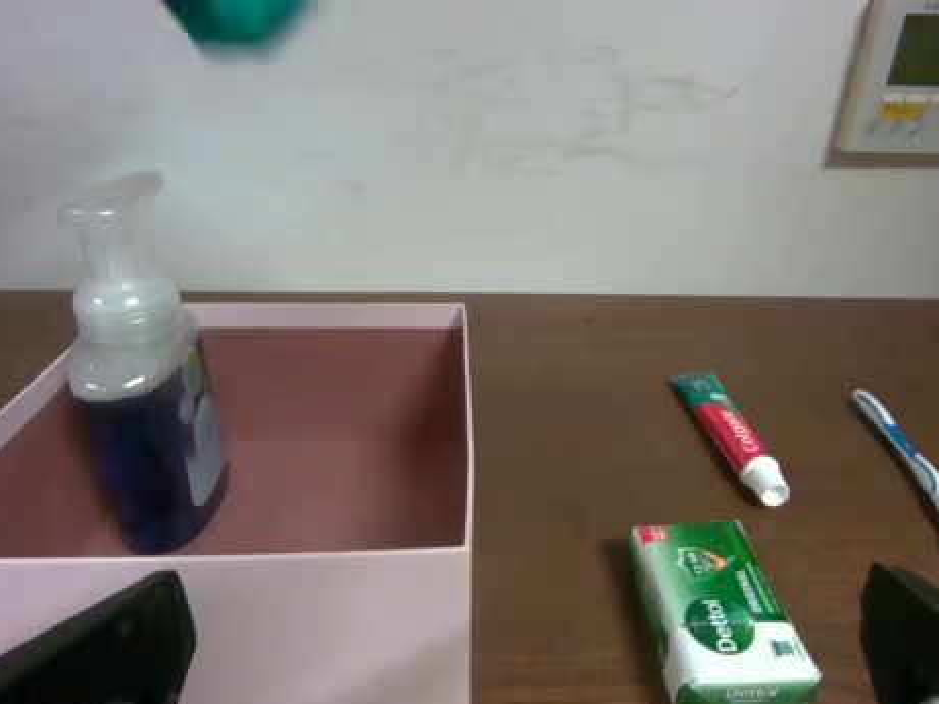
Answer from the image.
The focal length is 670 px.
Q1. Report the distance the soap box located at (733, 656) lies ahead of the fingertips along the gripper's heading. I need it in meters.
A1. Approx. 0.114 meters

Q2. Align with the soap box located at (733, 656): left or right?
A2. Right

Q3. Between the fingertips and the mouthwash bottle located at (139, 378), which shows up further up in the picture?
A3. The mouthwash bottle located at (139, 378)

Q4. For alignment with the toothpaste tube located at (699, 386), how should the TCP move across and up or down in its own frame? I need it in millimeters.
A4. 131 millimeters right; 135 millimeters down

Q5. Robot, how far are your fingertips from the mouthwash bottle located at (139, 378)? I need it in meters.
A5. Approx. 0.250 meters

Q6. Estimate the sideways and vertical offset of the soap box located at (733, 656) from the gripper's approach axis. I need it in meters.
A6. 0.087 meters right; 0.137 meters down

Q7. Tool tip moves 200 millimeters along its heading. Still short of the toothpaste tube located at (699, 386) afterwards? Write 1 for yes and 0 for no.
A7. 1

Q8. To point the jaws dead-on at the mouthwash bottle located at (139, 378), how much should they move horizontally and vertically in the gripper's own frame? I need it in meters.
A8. 0.161 meters left; 0.053 meters down

